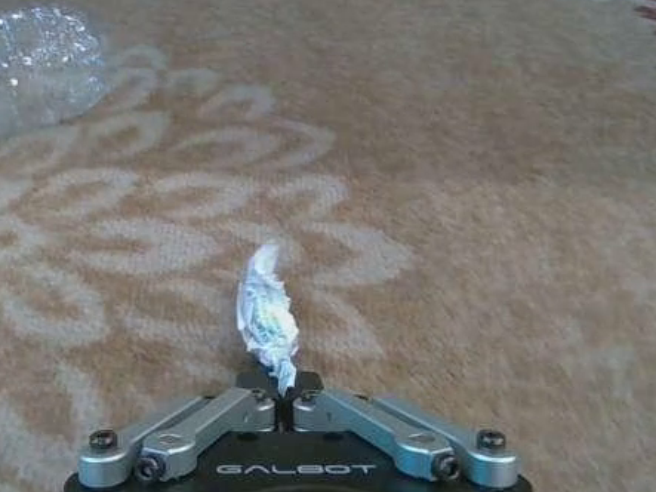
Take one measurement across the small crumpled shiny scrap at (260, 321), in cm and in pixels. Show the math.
Physical size ~ 2.1 cm
Opposite edges: (237, 327), (292, 314)
Size in the image = sqrt((292 - 237)**2 + (327 - 314)**2) = 57 px
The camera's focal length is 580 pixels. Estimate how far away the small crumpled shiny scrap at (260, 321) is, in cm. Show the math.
Distance from the camera = focal length * physical size / size in the image = 580 * 2.1 / 57 = 21.4 cm
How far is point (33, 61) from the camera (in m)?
0.31
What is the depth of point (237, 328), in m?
0.24
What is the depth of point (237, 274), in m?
0.26
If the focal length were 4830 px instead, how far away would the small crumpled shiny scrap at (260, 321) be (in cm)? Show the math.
Distance from the camera = focal length * physical size / size in the image = 4830 * 2.1 / 57 = 177.9 cm
